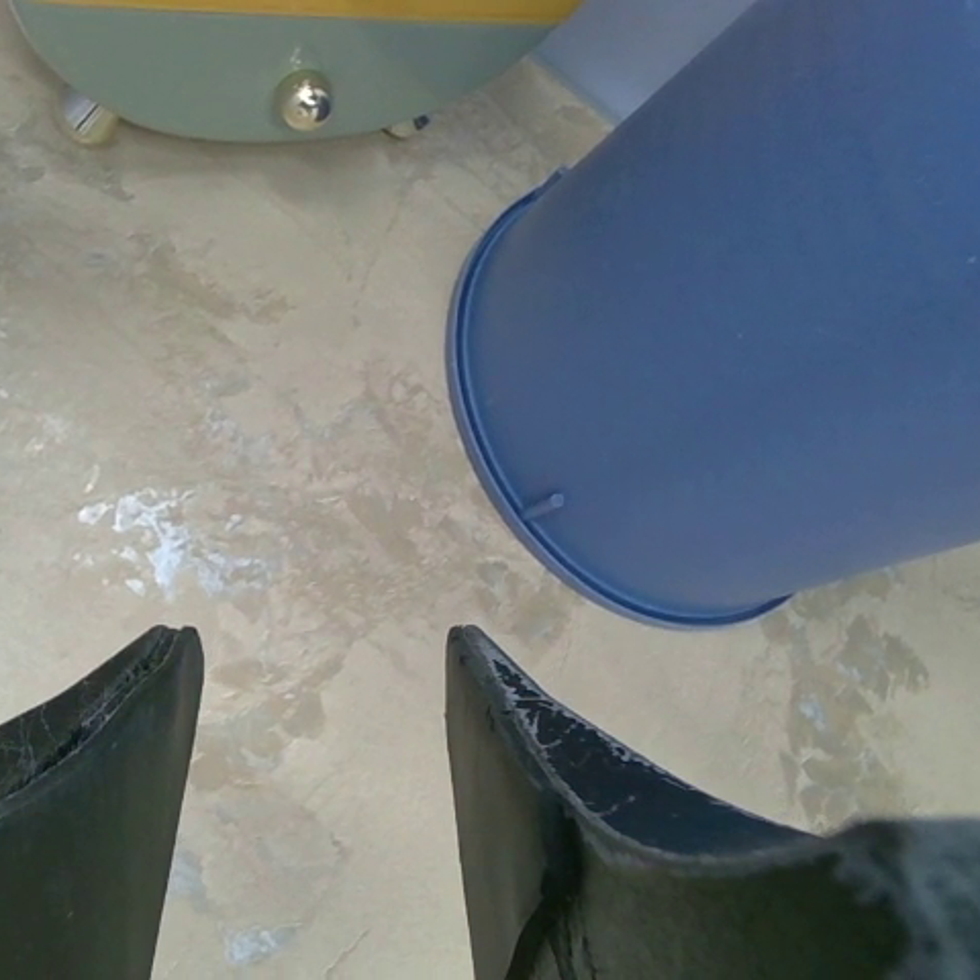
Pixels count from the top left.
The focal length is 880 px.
Operator: How much approach distance remains between the fingertips and the blue bucket located at x=838, y=321?
Robot: Looking down the gripper's axis, the fingertips are behind the blue bucket located at x=838, y=321 by 4.9 inches.
Operator: The blue bucket located at x=838, y=321, left or right of the fingertips, and how much?
Robot: The side offset from the fingertips to the blue bucket located at x=838, y=321 works out to 5.6 inches to the right.
